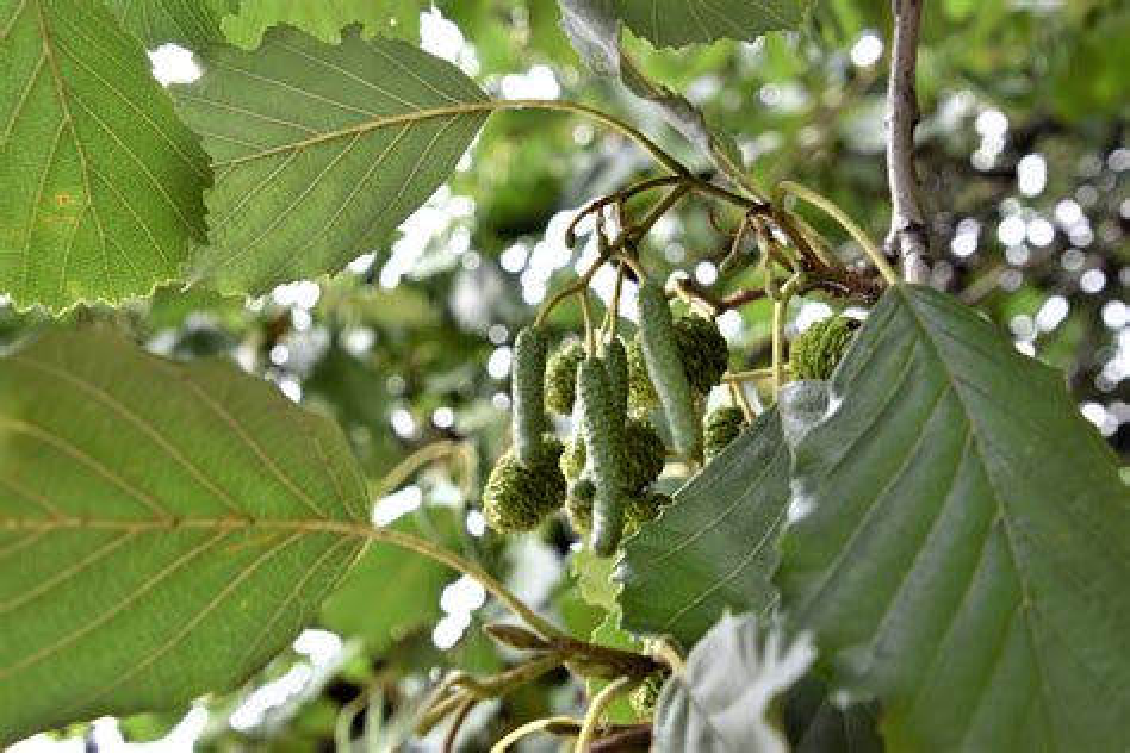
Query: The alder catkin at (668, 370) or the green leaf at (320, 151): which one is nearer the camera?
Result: alder catkin
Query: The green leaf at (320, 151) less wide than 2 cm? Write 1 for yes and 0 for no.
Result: 0
